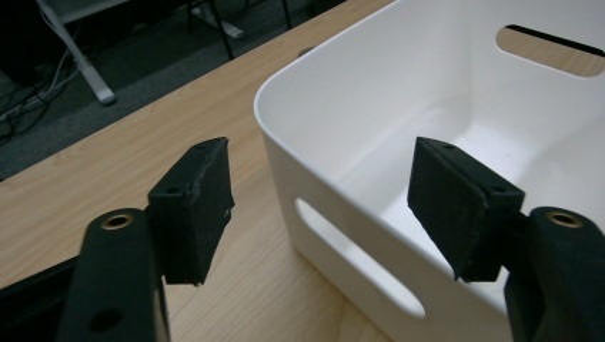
(1) How far apart, point to point, are the spot at pixel (207,39) and the spot at pixel (491,46)? Give it in millimeters.
Solution: The straight-line distance between the spot at pixel (207,39) and the spot at pixel (491,46) is 1841 mm.
(2) How far apart, point to point, are the spot at pixel (236,114) and the spot at pixel (344,61)? Give it in millimeters.
Solution: The straight-line distance between the spot at pixel (236,114) and the spot at pixel (344,61) is 184 mm.
(3) How far apart, point to point, are the spot at pixel (114,198) and the spot at pixel (34,70)? Give it in millimeters.
Solution: The straight-line distance between the spot at pixel (114,198) and the spot at pixel (34,70) is 1900 mm.
